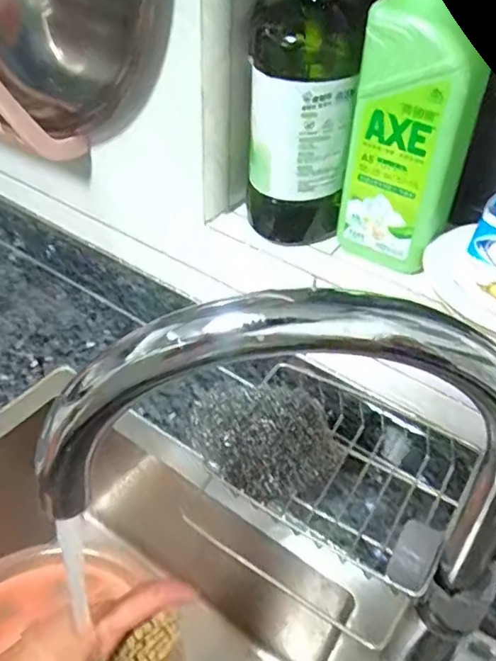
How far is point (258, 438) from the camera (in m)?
0.39
